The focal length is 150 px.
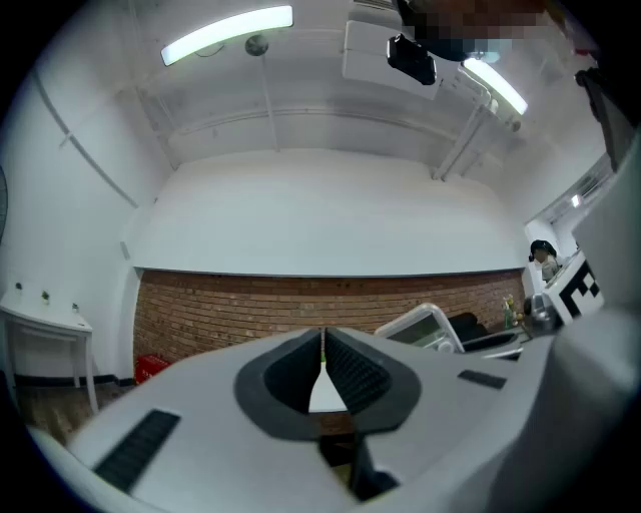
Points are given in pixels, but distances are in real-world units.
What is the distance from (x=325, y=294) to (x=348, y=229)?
571mm

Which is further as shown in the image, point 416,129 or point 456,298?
point 416,129

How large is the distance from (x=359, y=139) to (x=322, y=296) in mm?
1883

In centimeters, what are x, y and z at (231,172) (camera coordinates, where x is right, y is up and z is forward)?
(-106.2, 98.6, 151.1)

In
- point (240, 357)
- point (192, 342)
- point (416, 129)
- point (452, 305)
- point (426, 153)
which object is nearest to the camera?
point (240, 357)

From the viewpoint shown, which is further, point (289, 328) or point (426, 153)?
point (426, 153)

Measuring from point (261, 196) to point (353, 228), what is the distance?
3.043ft

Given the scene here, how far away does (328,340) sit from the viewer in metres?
0.10

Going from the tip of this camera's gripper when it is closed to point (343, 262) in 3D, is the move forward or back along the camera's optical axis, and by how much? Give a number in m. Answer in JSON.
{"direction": "forward", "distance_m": 1.045}

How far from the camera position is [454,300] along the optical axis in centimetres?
119.3

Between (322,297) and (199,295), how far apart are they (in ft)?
3.63

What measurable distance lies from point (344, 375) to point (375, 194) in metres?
1.63

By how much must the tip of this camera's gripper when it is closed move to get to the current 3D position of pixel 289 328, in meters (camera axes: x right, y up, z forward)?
(-0.248, -0.505, 0.972)

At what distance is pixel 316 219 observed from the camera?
1289 millimetres

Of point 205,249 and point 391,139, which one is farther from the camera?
point 391,139

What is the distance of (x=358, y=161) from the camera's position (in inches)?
64.86

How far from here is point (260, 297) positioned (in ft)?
3.82

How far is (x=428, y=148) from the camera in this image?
1551 millimetres

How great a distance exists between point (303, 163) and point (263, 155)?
563mm

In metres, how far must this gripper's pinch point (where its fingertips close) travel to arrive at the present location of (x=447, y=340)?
0.14

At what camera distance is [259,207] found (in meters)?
1.32

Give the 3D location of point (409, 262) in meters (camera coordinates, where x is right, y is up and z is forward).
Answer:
(0.751, -0.055, 1.185)

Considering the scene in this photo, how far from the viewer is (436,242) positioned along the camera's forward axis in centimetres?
127.6

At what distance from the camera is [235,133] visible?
1434 mm

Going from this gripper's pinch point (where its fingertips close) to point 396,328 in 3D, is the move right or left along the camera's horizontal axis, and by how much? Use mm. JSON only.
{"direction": "right", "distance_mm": 83}

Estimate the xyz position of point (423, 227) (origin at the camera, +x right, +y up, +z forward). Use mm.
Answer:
(1017, 276, 1329)

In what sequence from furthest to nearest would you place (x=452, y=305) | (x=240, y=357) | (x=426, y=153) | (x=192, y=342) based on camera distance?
(x=426, y=153) → (x=452, y=305) → (x=192, y=342) → (x=240, y=357)
